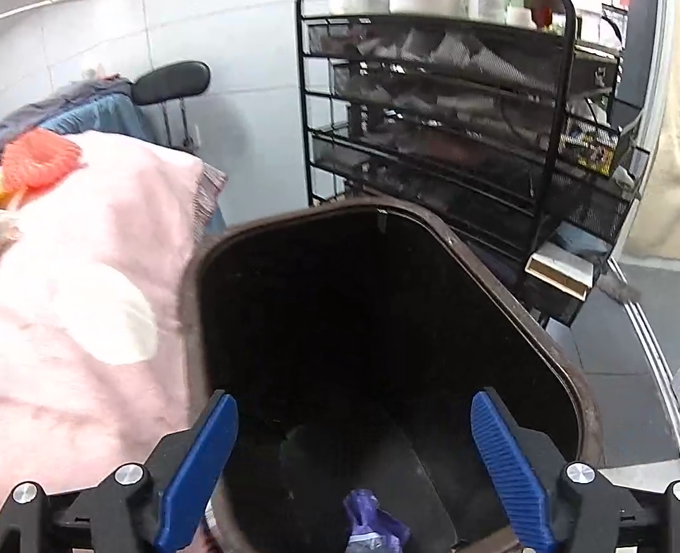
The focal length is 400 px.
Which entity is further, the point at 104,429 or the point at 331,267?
the point at 331,267

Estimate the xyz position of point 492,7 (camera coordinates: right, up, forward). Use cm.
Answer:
(21.3, 38.9, 43.7)

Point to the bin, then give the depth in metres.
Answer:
[539, 343], 0.214 metres

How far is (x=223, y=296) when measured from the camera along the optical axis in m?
0.327

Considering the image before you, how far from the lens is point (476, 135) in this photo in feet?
1.596

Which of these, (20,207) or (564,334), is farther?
(564,334)

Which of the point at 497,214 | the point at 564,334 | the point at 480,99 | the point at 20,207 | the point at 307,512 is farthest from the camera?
the point at 564,334

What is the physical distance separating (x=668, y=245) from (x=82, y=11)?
2.567 meters

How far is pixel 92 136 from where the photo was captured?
1.360ft

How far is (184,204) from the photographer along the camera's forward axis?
36.0cm

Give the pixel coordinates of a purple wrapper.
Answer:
(372, 529)

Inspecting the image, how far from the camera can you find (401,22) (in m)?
0.486

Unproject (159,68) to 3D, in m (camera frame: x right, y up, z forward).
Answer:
(-0.630, 0.728, 1.132)

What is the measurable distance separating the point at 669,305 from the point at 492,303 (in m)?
1.400

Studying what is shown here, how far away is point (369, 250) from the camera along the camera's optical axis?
37.2 centimetres

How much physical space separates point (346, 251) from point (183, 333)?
0.181m

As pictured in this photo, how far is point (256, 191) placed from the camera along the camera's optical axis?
4.780 feet

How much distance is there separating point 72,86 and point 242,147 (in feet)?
2.272

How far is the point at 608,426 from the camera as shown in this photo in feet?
2.587
